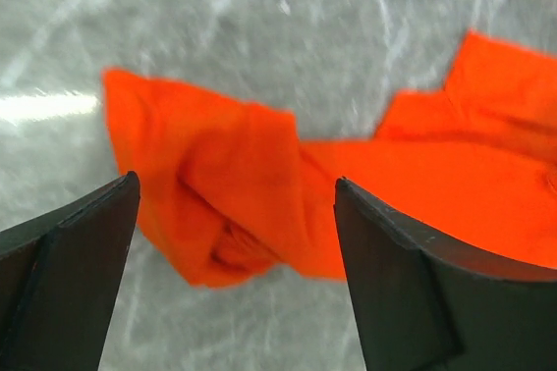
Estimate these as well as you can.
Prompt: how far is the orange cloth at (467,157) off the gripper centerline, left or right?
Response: Best guess: 18.3 cm right.

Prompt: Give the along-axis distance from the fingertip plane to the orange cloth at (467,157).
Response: 11.1 cm more.

